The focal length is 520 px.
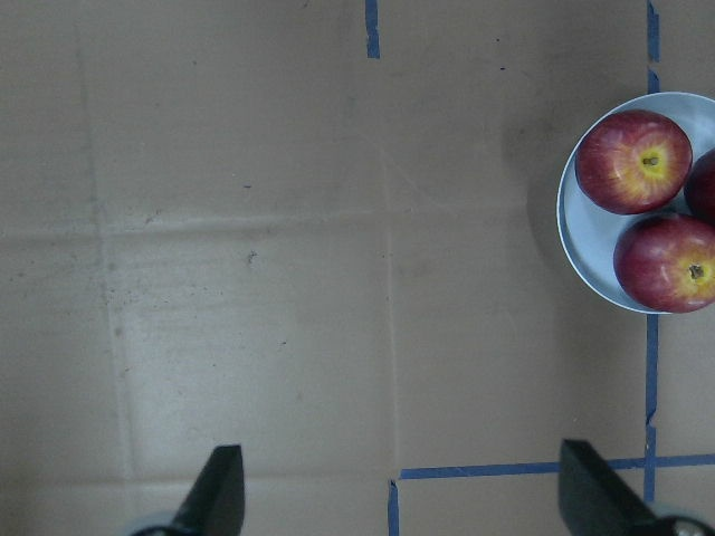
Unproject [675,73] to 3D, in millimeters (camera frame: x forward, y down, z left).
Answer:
(433, -165, -265)

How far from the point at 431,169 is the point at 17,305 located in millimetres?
386

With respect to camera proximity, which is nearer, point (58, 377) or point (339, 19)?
point (339, 19)

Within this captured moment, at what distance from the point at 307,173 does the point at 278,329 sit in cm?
14.0

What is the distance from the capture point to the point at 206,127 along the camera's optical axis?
17.36 inches

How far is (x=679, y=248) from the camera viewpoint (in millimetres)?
381

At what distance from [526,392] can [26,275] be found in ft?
1.504

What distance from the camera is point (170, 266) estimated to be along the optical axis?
45.6 cm

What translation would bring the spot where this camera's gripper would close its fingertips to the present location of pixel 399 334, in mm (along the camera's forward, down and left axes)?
(302, 0, -24)

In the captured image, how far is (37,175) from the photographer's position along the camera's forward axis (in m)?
0.446

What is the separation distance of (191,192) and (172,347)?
14.0cm

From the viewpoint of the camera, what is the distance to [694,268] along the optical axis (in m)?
0.377

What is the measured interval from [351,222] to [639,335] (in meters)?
0.275

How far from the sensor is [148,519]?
485 millimetres

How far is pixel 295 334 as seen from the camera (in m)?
0.463

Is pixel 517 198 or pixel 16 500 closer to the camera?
pixel 517 198

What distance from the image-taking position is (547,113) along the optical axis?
1.437 ft

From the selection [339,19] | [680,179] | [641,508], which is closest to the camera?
[641,508]

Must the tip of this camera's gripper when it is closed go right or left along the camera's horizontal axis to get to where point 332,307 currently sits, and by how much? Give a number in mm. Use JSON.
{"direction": "left", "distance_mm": 36}

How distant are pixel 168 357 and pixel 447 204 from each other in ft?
0.928

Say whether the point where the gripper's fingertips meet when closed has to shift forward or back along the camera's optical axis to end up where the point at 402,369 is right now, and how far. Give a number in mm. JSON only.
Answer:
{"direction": "forward", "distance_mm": 306}

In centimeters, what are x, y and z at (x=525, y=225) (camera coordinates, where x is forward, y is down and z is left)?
(45.0, -3.9, -14.4)

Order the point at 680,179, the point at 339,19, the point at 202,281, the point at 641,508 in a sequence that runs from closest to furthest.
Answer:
the point at 641,508 < the point at 680,179 < the point at 339,19 < the point at 202,281

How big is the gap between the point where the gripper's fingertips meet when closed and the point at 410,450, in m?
0.335

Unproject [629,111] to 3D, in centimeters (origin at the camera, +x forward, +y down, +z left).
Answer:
(39.0, -12.0, -20.4)

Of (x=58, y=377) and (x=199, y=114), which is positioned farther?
(x=58, y=377)

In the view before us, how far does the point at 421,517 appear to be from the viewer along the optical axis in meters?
0.484
